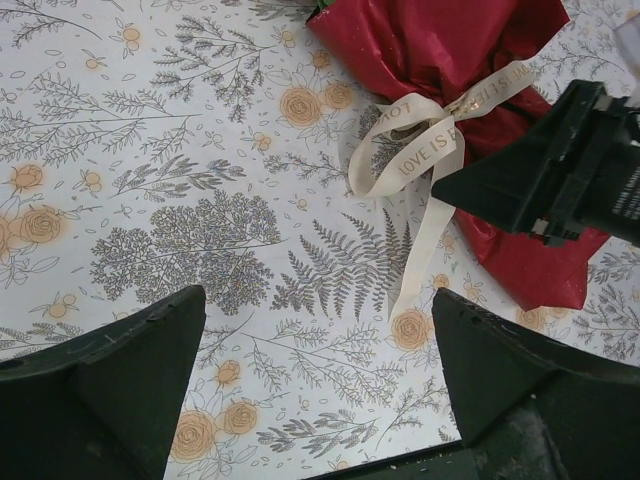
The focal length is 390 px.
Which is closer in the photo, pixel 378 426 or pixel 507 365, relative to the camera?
pixel 507 365

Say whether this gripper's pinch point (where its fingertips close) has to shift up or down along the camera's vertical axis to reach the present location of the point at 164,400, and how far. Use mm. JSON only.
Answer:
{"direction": "down", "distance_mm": 26}

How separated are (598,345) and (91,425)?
52.1 centimetres

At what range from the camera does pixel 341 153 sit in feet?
1.234

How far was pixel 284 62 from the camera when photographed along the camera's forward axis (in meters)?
0.369

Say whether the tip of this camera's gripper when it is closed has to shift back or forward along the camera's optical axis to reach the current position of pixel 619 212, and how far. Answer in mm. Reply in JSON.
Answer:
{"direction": "forward", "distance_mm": 80}

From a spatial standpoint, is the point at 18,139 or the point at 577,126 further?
the point at 18,139

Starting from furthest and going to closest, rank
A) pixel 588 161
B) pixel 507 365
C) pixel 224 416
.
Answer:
pixel 224 416 → pixel 588 161 → pixel 507 365

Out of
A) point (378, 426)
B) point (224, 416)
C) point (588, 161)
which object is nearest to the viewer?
point (588, 161)

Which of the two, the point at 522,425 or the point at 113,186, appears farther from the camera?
the point at 113,186

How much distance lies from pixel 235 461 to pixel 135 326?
0.272 m

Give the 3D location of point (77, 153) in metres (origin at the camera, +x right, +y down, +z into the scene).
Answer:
(-0.196, -0.073, 0.311)

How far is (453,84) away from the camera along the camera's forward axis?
317 mm

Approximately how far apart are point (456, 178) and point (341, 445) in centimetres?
25.0

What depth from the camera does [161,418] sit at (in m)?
0.110

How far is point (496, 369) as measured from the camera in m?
0.094

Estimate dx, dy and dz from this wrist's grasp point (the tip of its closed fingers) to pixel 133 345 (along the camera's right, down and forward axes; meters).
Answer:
(-0.043, 0.005, -0.056)

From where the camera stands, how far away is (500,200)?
270 millimetres

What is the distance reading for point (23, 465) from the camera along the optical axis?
6.3cm

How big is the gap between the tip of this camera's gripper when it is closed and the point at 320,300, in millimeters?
208

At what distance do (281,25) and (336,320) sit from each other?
0.936 ft

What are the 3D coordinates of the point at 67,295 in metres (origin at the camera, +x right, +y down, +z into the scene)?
(-0.196, 0.040, 0.298)

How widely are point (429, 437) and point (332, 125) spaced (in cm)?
31.4

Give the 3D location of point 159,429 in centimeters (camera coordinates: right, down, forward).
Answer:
(-4.6, 5.2, 10.9)

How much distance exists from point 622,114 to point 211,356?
0.328m

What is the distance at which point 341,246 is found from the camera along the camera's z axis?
0.366m

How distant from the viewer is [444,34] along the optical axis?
0.299m
